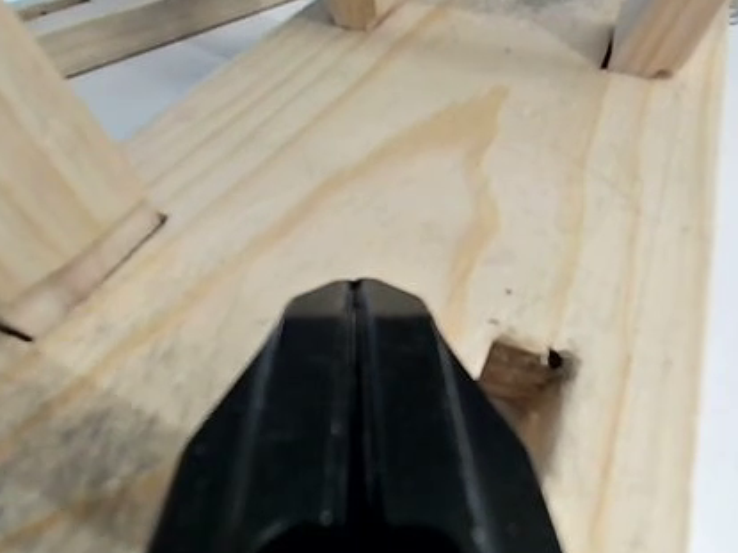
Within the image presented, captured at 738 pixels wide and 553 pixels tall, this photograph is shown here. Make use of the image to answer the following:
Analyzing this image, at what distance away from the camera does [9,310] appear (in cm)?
9.5

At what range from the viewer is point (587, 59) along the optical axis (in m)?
0.181

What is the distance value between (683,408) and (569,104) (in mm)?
99

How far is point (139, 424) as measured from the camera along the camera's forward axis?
0.090 metres

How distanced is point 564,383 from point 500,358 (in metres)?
0.012

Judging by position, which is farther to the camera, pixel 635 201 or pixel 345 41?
pixel 345 41

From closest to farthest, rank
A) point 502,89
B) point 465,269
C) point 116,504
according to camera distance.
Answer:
point 116,504, point 465,269, point 502,89

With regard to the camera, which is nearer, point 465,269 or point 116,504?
point 116,504

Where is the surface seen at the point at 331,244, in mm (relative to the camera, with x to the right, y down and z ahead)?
(-9, -7, 122)

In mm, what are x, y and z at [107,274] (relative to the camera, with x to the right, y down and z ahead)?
(-55, 0, 111)

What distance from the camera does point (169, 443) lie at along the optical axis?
8.6 cm

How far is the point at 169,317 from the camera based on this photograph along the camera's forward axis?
10.6cm

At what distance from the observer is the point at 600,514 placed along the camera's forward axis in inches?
3.27

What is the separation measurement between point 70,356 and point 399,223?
0.246 feet

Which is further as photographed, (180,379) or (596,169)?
(596,169)

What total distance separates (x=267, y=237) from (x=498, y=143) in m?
0.070

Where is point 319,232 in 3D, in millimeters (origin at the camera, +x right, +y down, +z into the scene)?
(-12, -10, 125)

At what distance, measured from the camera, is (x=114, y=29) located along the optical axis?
0.219m

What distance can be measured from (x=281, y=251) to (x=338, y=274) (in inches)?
0.58

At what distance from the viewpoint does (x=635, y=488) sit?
0.283ft

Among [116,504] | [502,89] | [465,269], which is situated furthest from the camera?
[502,89]

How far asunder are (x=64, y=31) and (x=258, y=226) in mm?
150

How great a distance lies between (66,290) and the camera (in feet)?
0.336
